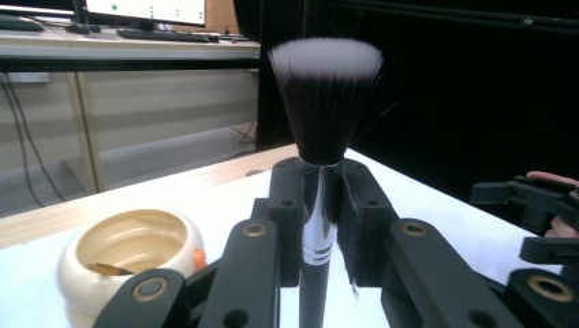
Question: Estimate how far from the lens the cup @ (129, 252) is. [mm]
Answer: 266

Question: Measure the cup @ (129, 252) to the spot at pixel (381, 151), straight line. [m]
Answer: 1.208

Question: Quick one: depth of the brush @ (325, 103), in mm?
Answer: 78

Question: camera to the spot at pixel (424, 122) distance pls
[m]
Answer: 1.151

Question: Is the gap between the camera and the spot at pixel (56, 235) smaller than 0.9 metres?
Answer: yes

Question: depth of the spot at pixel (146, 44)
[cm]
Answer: 133.9

